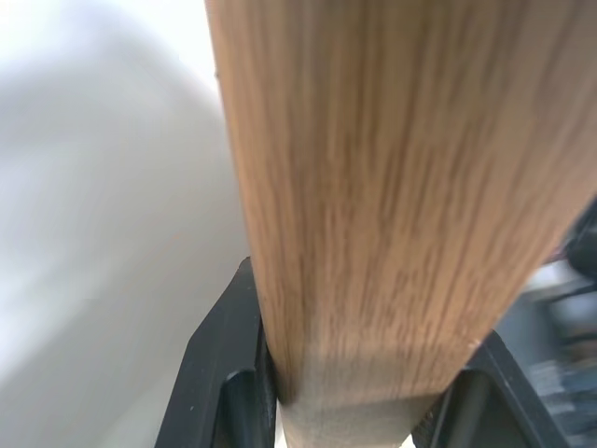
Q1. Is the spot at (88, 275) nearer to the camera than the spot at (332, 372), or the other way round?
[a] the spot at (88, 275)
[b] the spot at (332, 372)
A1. [b] the spot at (332, 372)

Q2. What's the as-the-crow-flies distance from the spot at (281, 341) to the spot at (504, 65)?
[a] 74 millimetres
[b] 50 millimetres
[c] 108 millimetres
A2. [b] 50 millimetres

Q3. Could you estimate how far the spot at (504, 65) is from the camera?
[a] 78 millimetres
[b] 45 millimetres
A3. [b] 45 millimetres

